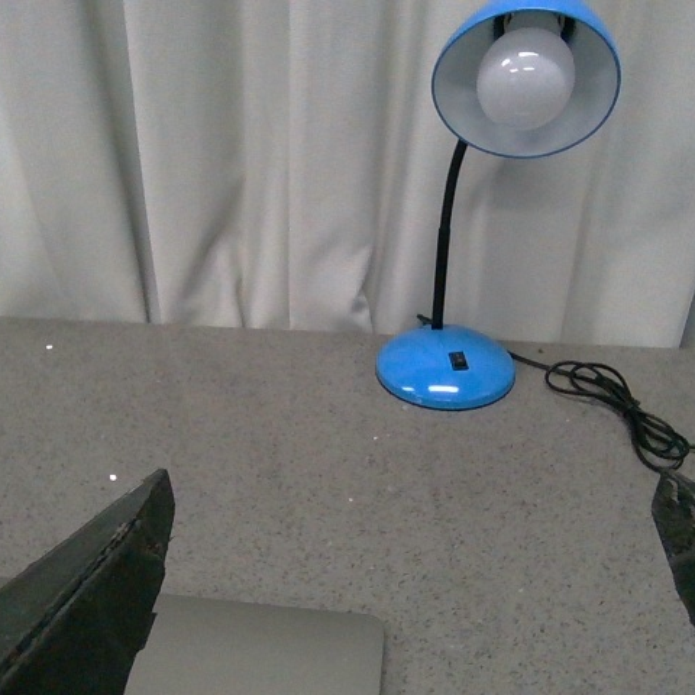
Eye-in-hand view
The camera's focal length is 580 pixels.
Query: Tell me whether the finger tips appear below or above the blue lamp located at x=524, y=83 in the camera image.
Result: The finger tips appear below the blue lamp located at x=524, y=83 in the camera image.
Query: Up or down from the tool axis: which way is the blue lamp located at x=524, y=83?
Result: Shift up.
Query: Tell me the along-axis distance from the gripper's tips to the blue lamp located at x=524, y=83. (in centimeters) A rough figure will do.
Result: 31 cm from the fingertips.
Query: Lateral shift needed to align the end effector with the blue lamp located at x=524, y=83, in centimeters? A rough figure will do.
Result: Should be 9 cm to the right.
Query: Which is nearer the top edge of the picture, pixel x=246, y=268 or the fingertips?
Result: Pixel x=246, y=268 is closer to the top edge than the fingertips.
